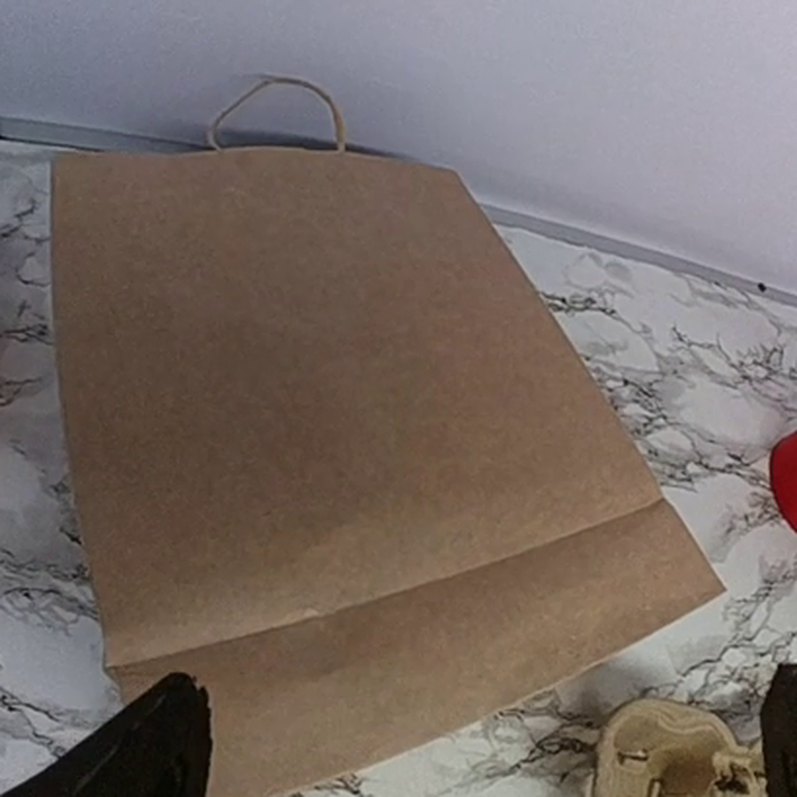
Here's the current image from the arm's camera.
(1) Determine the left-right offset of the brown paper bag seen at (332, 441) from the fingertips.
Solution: Left: 5.9 cm.
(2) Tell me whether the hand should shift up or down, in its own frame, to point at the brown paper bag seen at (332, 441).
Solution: Down.
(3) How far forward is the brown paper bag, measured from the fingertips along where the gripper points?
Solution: 15.9 cm.
